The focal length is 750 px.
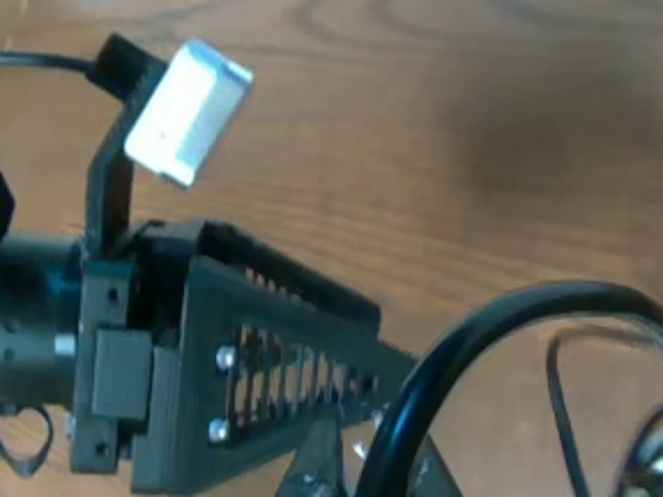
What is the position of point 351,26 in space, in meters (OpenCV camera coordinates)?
(0.017, -0.189, 0.628)

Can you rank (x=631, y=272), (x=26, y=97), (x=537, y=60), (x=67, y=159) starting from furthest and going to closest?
(x=26, y=97), (x=67, y=159), (x=537, y=60), (x=631, y=272)

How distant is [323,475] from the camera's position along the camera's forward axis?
0.08 m

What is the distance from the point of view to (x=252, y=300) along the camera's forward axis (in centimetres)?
20.8

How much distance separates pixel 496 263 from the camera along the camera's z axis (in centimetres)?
48.1

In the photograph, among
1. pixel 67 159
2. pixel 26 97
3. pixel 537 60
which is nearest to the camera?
pixel 537 60

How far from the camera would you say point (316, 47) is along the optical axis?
2.114 feet

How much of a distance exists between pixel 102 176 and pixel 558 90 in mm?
360

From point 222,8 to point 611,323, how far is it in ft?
1.65

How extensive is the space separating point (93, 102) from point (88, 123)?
2.6 cm

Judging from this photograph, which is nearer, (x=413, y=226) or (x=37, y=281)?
(x=37, y=281)

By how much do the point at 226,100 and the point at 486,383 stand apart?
0.967 ft

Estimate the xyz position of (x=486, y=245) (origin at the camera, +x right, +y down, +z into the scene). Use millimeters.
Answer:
(102, -3, 488)

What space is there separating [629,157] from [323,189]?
0.23 m

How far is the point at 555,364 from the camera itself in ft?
1.44

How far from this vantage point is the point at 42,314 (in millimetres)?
225

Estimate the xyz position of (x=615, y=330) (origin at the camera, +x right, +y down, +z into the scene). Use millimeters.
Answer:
(162, 46, 424)

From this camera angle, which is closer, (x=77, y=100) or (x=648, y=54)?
(x=648, y=54)

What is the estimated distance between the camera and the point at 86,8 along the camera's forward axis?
899 mm

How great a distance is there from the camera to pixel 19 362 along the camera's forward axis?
8.84 inches

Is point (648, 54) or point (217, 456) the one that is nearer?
point (217, 456)

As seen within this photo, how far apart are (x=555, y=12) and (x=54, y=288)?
1.364ft

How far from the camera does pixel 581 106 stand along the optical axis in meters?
0.48
